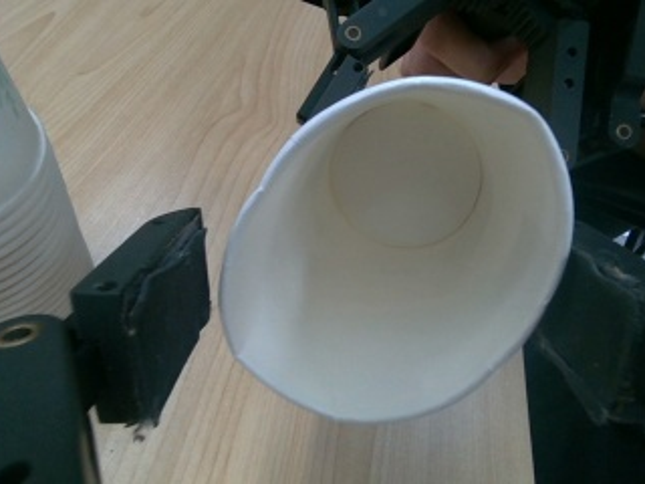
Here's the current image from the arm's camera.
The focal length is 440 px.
In reality, the white paper cup at column 402, row 238 is 6.2 cm wide.
Relative to the camera, the white paper cup at column 402, row 238 sits at a depth of 14.3 cm.
